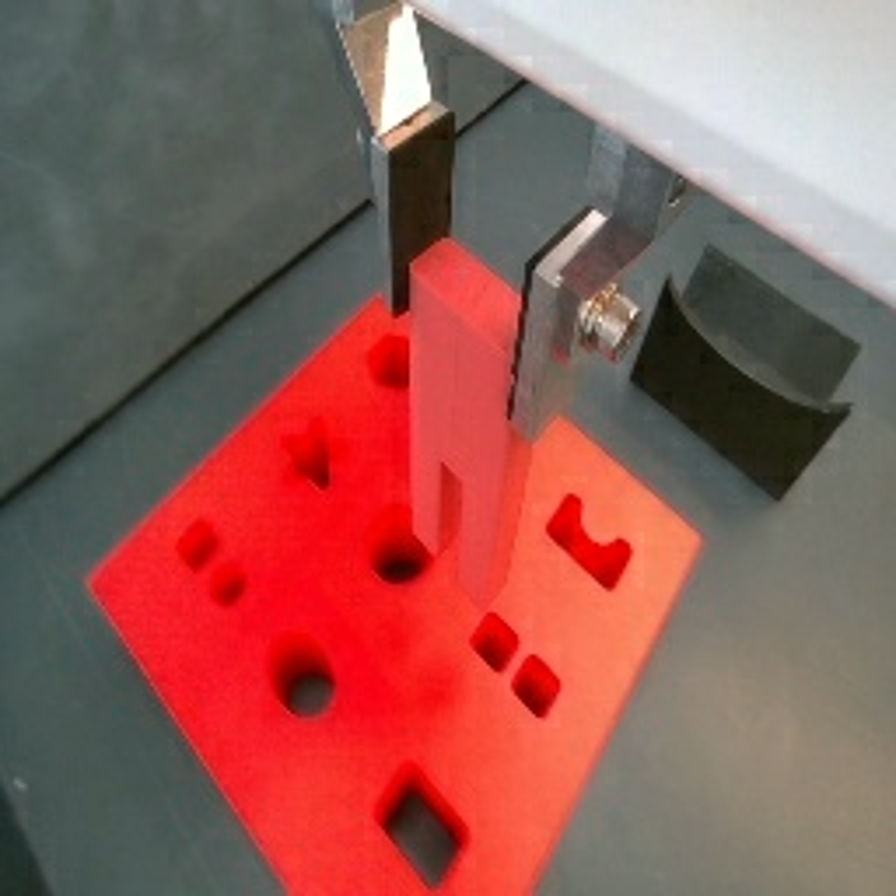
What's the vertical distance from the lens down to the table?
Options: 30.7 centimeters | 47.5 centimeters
30.7 centimeters
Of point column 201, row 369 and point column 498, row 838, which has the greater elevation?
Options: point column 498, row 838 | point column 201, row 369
point column 498, row 838
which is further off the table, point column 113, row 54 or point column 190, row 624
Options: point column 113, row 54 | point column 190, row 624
point column 113, row 54
